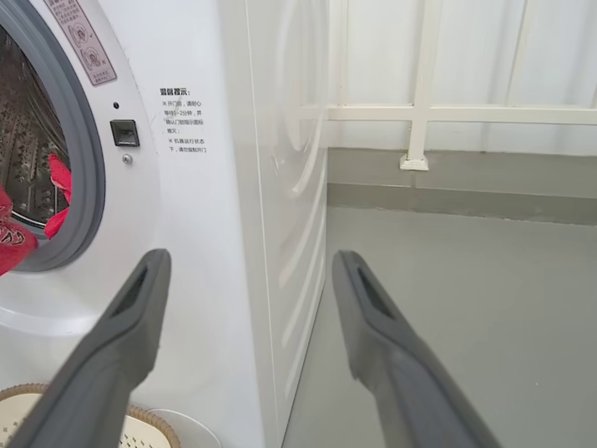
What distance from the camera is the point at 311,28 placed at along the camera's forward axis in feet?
1.457

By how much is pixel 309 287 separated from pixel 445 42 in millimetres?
698

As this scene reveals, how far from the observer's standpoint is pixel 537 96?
0.992 metres

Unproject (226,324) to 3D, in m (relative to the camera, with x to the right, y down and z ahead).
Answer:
(-0.063, 0.087, 0.355)

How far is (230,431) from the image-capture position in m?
0.444

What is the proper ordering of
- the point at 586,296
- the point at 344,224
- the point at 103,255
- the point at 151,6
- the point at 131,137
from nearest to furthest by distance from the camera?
the point at 151,6
the point at 131,137
the point at 103,255
the point at 586,296
the point at 344,224

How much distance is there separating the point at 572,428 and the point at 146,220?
58.8 cm

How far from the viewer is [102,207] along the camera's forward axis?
341 mm

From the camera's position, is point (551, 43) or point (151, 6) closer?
point (151, 6)

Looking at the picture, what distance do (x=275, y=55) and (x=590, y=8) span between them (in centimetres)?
88.4

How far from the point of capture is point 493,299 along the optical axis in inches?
30.48

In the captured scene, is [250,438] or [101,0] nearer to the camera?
[101,0]

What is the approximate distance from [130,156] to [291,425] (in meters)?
0.430

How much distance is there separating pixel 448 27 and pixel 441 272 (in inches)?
21.70

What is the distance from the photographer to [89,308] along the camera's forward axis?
1.366 ft

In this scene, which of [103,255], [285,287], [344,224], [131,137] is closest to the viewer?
[131,137]

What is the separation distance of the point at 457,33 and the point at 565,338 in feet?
2.163

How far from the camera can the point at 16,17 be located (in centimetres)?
25.8

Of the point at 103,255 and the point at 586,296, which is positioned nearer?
the point at 103,255

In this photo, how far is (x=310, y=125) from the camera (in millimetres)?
502

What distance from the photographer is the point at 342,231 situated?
3.143 feet

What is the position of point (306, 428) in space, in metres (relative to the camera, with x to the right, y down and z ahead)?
(0.008, 0.269, 0.565)

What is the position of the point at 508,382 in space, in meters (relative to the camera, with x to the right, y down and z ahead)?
(0.291, 0.221, 0.631)
